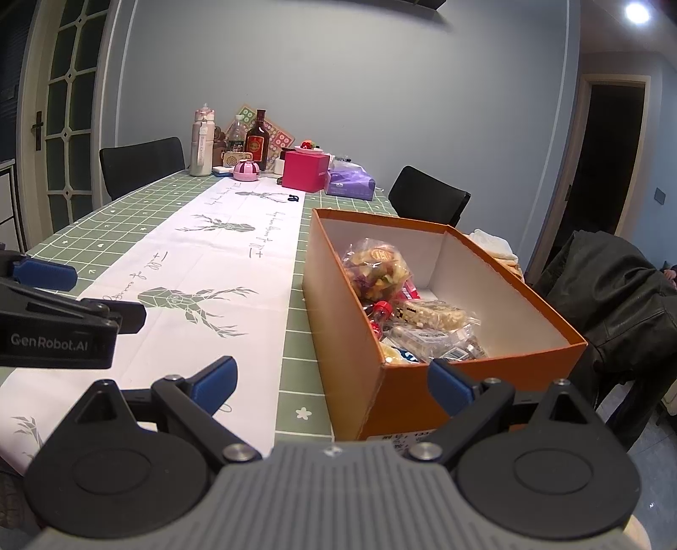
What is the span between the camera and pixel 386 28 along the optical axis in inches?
36.70

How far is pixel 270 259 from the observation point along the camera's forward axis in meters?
0.51

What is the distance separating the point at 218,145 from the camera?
1093 mm

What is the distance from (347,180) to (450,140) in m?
0.56

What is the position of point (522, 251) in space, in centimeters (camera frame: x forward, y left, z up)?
(140.1, -94.8, 17.5)

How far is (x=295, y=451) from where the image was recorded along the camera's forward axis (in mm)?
56

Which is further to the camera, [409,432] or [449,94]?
[449,94]

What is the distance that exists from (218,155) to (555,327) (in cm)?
120.7

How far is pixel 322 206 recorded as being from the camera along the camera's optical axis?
2.757 ft

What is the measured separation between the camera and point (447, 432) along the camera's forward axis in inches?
2.53

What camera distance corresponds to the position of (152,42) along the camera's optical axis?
89.7 cm

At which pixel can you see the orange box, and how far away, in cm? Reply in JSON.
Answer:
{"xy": [487, 368], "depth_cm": 18.2}

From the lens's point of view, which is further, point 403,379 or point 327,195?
point 327,195

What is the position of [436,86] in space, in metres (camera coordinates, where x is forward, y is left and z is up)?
(1.048, -0.405, 0.804)

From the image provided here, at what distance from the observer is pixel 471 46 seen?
0.95m

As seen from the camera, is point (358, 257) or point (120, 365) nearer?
point (120, 365)

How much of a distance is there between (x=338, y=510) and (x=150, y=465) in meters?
0.04

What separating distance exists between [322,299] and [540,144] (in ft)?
4.69
